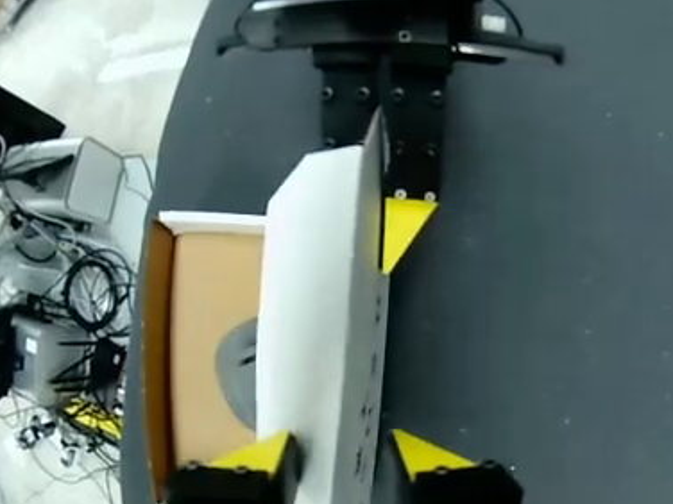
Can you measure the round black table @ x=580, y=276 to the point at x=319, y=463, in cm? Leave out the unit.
25
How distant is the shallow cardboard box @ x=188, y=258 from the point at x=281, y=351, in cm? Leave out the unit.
19
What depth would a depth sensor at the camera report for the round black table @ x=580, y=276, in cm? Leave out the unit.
26
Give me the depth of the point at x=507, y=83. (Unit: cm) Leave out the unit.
29
